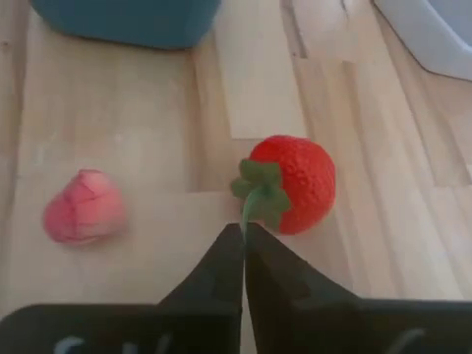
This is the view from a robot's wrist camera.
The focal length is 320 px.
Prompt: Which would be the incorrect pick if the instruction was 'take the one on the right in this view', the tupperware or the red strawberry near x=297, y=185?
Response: the tupperware

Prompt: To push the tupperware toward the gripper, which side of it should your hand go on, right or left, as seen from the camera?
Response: left

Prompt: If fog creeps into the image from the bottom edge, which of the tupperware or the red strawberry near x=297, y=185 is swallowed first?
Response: the red strawberry

